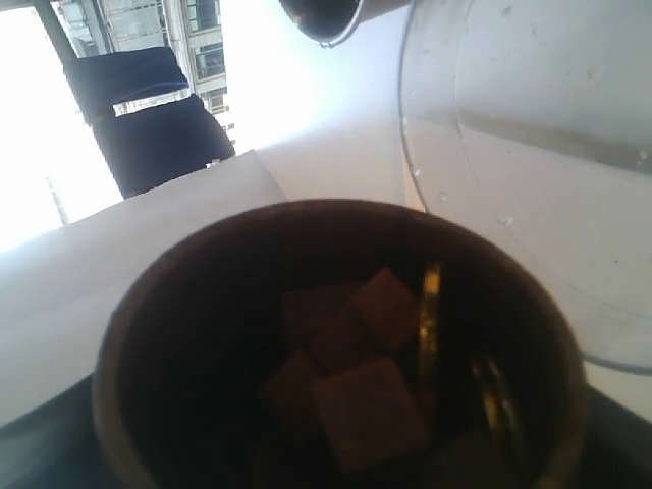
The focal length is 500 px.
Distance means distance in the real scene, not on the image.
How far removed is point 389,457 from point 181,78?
4.878ft

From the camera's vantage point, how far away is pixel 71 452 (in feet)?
0.21

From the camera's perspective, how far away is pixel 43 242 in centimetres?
64.6

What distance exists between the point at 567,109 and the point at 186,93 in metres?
1.43

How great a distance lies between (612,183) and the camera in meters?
0.15

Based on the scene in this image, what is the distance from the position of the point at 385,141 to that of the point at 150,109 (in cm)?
110.0

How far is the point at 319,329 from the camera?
4.07 inches

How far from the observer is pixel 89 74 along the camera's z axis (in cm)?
140.4

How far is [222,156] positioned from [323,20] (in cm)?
116.3

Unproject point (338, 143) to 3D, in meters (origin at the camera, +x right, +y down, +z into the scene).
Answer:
(0.013, -0.080, 0.507)

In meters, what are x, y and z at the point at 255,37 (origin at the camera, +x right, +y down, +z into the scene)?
(-0.080, -0.212, 0.576)

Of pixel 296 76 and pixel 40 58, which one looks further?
pixel 40 58

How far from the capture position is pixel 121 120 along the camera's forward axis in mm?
1343

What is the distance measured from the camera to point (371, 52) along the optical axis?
391 mm

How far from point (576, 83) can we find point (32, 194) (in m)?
3.35

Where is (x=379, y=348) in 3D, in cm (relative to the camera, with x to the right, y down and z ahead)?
(1.0, 2.4, 9.6)

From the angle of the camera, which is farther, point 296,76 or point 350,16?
point 296,76

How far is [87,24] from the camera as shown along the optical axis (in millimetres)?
2964

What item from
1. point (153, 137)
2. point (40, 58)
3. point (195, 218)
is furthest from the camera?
point (40, 58)

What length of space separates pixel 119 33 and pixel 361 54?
10.212 feet

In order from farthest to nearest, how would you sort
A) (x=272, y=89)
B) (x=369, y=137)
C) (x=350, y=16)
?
(x=272, y=89) > (x=369, y=137) > (x=350, y=16)

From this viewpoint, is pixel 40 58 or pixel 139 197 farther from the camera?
pixel 40 58

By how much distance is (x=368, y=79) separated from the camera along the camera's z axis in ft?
1.35
